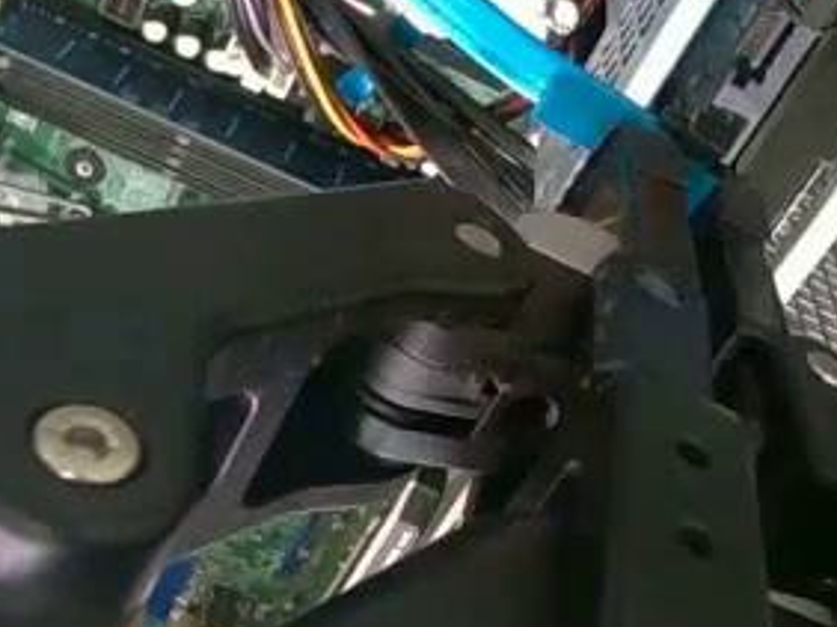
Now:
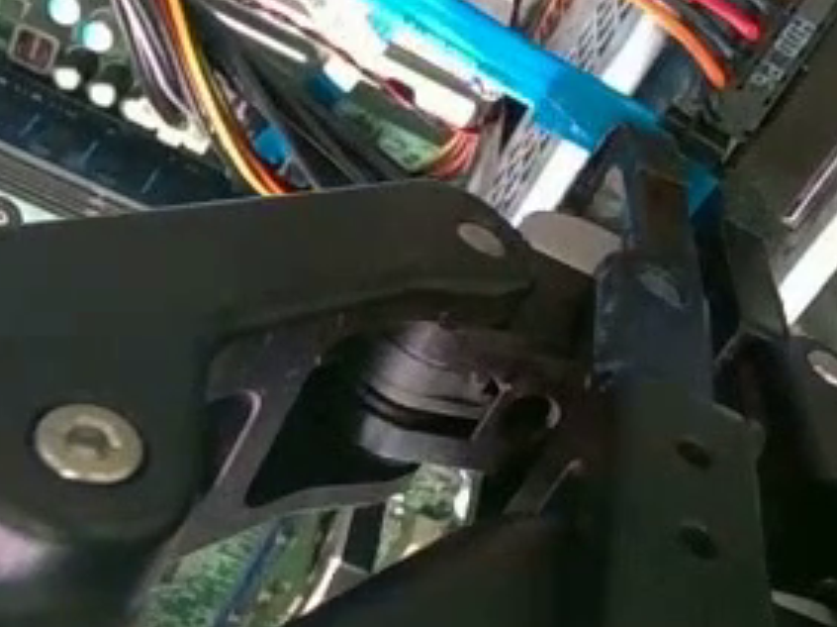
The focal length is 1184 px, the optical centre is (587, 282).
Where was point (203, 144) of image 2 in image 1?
[284, 88]
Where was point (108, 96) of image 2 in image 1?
[192, 48]
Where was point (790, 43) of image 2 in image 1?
out of view
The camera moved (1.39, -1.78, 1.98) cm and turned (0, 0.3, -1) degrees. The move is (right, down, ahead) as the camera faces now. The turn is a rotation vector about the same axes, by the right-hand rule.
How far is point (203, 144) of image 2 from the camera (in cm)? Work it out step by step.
Same point in image 1: (284, 88)
Lens distortion: small
Corrected for the turn = (284, 88) rotated by (0, -0.3, 1) degrees = (281, 82)
Parallax in x = 281 − 203 = 78 px
Pixels from centre = 281 − 587 = -306 px
Depth = (focal length × move right − pixels from centre × move ahead) / parallax = (1184 × 1.39 − (-306) × 1.98) / 78 = (1645.76 − (-605.88)) / 78 = 2251.64 / 78 = 28.9 cm
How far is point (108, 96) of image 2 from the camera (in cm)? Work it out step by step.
Same point in image 1: (192, 48)
Lens distortion: small
Corrected for the turn = (192, 48) rotated by (0, -0.3, 1) degrees = (189, 41)
Parallax in x = 189 − 108 = 81 px
Pixels from centre = 189 − 587 = -398 px
Depth = (focal length × move right − pixels from centre × move ahead) / parallax = (1184 × 1.39 − (-398) × 1.98) / 81 = (1645.76 − (-788.04)) / 81 = 2433.8 / 81 = 30.0 cm
